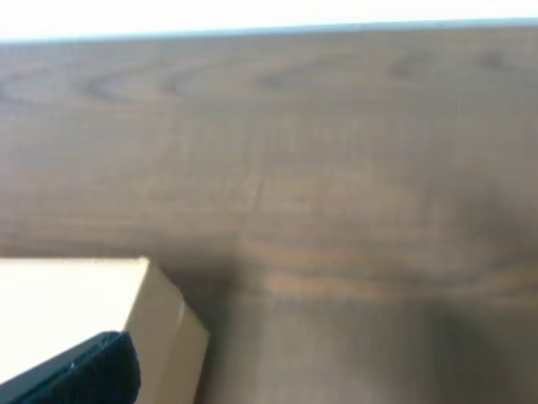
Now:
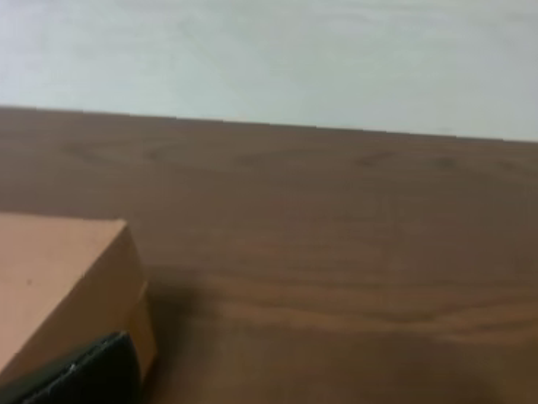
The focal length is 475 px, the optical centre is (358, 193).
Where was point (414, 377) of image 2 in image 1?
[457, 347]
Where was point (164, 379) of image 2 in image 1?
[220, 366]
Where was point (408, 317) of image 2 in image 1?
[450, 277]
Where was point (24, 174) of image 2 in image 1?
[46, 131]
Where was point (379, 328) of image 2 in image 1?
[420, 293]
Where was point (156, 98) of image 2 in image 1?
[158, 16]
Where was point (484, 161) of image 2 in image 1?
[532, 53]
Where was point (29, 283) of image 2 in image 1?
hidden
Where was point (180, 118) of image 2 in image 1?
[188, 35]
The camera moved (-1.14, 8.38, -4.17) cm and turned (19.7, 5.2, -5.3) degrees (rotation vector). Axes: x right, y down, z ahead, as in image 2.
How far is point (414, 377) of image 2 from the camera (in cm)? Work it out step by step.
In image 1: (457, 347)
Lens distortion: small
Corrected for the turn = (457, 347) rotated by (-19.7, -5.2, 5.3) degrees = (402, 564)
Shift in y = 564 - 377 = 187 px
Pixels from centre = 564 - 193 = 371 px
Depth = (focal length * move down - pixels from centre * move ahead) / shift = (475 * 8.38 - 371 * (-4.17)) / 187 = (3980.5 - (-1547.07)) / 187 = 5527.57 / 187 = 29.6 cm
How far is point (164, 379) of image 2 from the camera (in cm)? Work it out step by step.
In image 1: (220, 366)
Lens distortion: small
Corrected for the turn = (220, 366) rotated by (-19.7, -5.2, 5.3) degrees = (106, 578)
Shift in y = 578 - 379 = 199 px
Pixels from centre = 578 - 193 = 385 px
Depth = (focal length * move down - pixels from centre * move ahead) / shift = (475 * 8.38 - 385 * (-4.17)) / 199 = (3980.5 - (-1605.45)) / 199 = 5585.95 / 199 = 28.1 cm
